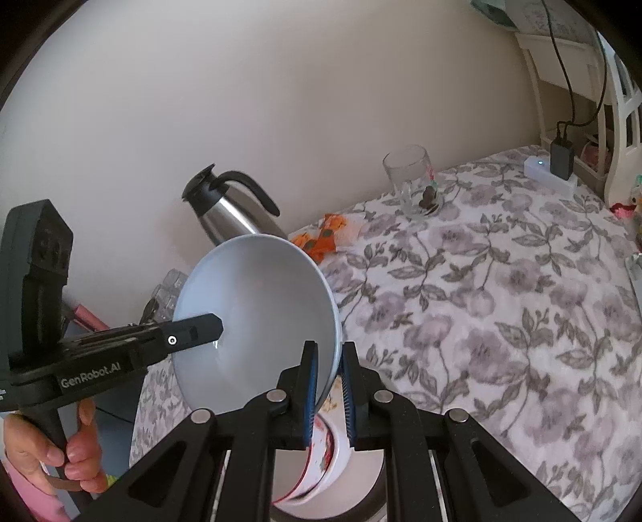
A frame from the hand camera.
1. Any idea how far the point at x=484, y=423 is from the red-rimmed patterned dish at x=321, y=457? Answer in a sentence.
The real-world distance between the point at x=484, y=423 and the red-rimmed patterned dish at x=321, y=457 is approximately 180 mm.
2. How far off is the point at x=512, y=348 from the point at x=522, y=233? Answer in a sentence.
The estimated distance from the point at x=512, y=348 to the point at x=522, y=233 is 187 mm.
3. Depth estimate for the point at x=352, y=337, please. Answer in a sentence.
Looking through the camera, the point at x=352, y=337 is about 352 mm away.
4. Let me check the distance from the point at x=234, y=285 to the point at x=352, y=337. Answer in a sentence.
The Euclidean distance from the point at x=234, y=285 to the point at x=352, y=337 measures 234 mm.
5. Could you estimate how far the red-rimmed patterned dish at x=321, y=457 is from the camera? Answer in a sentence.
The z-distance from the camera to the red-rimmed patterned dish at x=321, y=457 is 161 mm.
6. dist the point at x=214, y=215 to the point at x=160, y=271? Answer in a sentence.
The actual distance between the point at x=214, y=215 and the point at x=160, y=271 is close to 532 mm.
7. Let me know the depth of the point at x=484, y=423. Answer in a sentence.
The distance from the camera to the point at x=484, y=423 is 194 mm.
